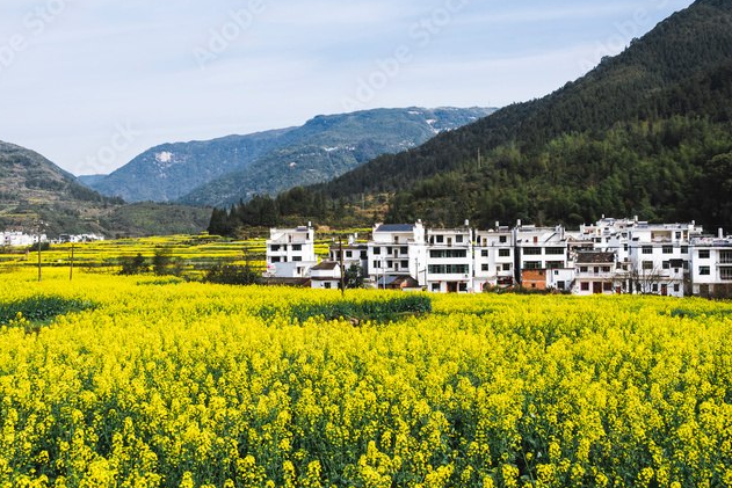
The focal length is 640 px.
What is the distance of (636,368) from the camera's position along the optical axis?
14.6m

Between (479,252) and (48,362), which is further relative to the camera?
(479,252)

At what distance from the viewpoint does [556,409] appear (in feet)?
34.6

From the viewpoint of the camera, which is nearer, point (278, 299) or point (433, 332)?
point (433, 332)

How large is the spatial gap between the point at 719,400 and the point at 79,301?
27.1 metres

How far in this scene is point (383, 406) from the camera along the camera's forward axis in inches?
416

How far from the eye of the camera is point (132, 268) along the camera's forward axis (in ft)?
188

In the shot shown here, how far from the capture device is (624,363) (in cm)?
1461

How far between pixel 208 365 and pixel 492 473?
24.9ft

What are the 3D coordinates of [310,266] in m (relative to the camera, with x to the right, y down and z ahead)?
(-6.25, 2.48, 71.17)

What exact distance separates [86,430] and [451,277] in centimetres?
5853

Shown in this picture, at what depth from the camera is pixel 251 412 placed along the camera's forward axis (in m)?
10.5

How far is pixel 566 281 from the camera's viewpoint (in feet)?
212

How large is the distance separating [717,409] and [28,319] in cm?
2746

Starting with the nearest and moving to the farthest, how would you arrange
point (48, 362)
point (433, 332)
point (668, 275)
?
point (48, 362)
point (433, 332)
point (668, 275)

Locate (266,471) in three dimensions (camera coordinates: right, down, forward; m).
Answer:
(-1.32, 2.99, 8.42)

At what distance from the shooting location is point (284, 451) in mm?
9136

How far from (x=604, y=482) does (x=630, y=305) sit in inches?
911

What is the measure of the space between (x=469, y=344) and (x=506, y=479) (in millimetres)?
7648

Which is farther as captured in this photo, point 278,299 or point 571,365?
point 278,299

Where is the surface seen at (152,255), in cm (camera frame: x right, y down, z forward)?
(-2605, 146, 7695)

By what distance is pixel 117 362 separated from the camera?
1338 centimetres

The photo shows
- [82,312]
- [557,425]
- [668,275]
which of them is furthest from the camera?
[668,275]
